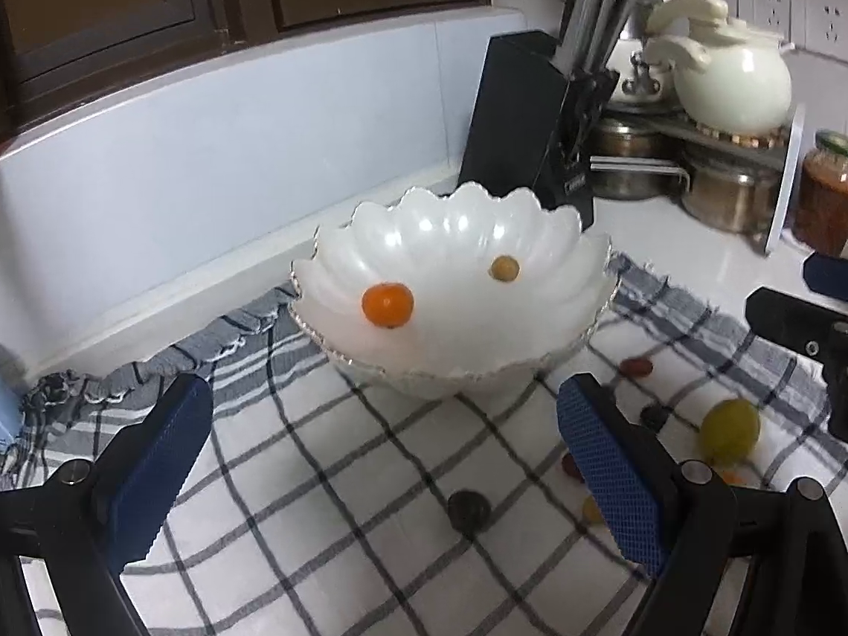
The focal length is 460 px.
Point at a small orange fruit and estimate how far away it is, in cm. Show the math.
Location: (387, 304)
Opposite edges: (361, 306), (413, 306)
Span in the image = 413 − 361 = 52 px
True span ≈ 4.6 cm
Distance = focal length × true span ÷ span in the image = 460 × 4.6 ÷ 52 = 40.7 cm
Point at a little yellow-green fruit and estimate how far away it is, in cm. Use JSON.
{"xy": [504, 268], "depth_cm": 44.2}
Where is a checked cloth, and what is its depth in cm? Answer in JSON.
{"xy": [331, 564], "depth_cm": 23.8}
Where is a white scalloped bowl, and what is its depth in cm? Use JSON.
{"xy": [528, 341], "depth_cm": 37.2}
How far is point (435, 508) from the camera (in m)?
0.265
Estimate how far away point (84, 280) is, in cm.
37.9
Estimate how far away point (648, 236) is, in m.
0.491
